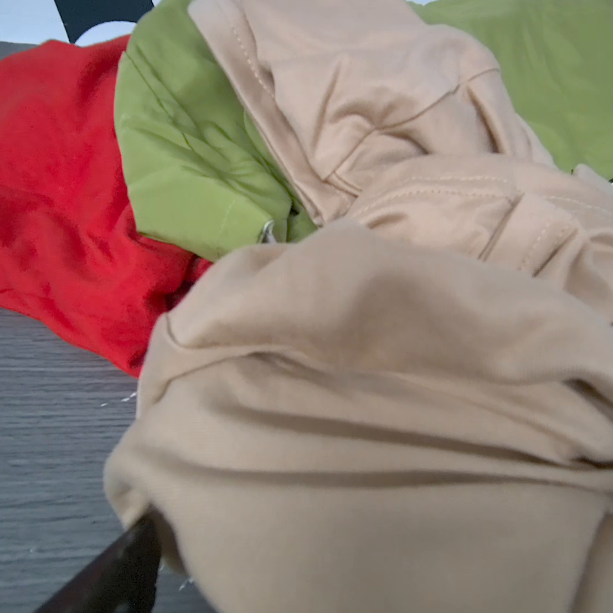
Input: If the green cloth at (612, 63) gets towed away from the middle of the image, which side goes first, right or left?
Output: Right
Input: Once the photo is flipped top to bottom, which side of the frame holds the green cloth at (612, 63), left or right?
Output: Right
